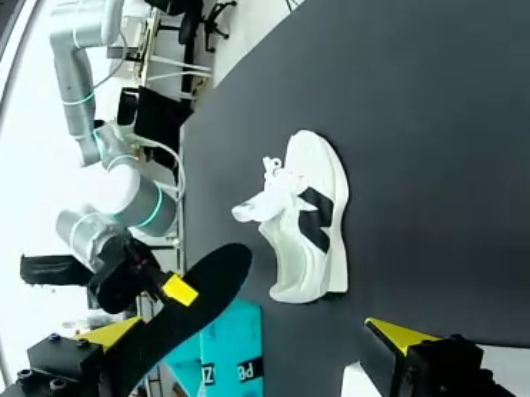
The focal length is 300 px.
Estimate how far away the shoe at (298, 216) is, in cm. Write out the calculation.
Actual size ≈ 17.2 cm
Endpoints: (235, 216), (342, 216)
Size in the image = 342 - 235 = 107 px
Distance from the camera = focal length × actual size / size in the image = 300 × 17.2 / 107 = 48.2 cm
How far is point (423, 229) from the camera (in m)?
0.355
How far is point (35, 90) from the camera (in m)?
2.742
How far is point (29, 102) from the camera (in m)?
2.707
